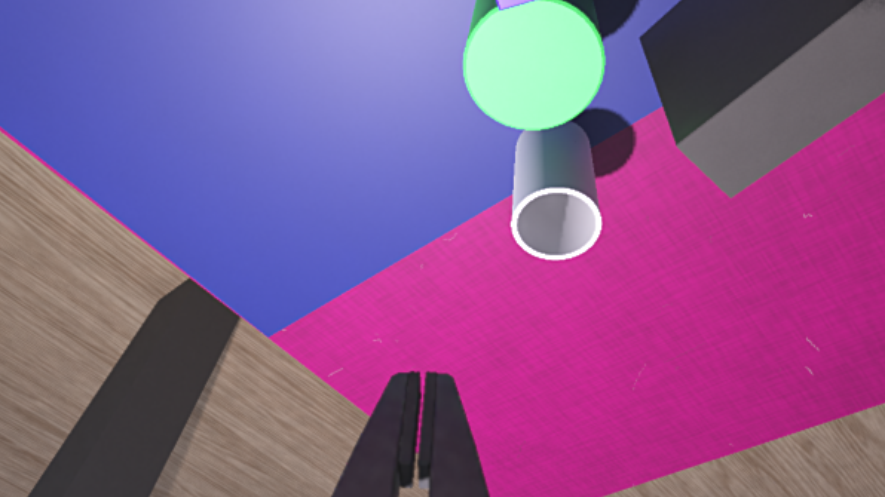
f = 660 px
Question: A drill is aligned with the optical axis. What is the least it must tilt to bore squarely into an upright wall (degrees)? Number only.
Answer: 51

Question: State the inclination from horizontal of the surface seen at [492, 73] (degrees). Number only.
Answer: 0

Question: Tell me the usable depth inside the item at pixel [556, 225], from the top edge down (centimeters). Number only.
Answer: 7.1

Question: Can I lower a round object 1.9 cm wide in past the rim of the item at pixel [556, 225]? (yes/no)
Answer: yes

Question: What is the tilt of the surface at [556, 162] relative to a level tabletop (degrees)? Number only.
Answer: 90

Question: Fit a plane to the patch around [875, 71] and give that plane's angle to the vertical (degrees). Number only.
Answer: 90

